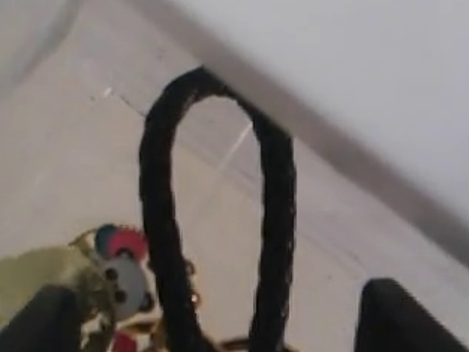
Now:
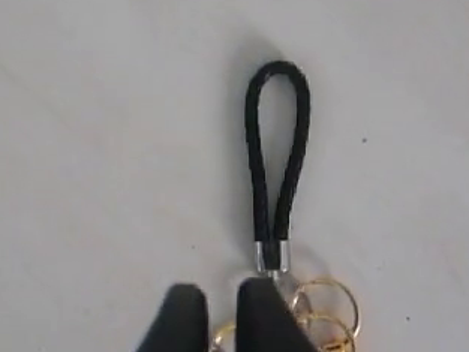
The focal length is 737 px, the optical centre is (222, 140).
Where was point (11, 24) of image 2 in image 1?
out of view
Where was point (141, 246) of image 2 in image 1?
out of view
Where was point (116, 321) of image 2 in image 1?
out of view
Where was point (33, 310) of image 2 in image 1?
out of view
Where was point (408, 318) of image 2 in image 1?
out of view
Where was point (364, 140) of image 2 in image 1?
out of view
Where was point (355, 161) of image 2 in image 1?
out of view
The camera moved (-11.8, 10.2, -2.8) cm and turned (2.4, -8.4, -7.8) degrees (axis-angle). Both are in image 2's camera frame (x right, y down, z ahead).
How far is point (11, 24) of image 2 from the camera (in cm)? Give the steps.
Same point in image 1: out of view, so can't triangulate
Depth by eye ≈ 33.6 cm
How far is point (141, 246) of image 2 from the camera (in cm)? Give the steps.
Same point in image 1: out of view, so can't triangulate
Depth by eye ≈ 32.4 cm
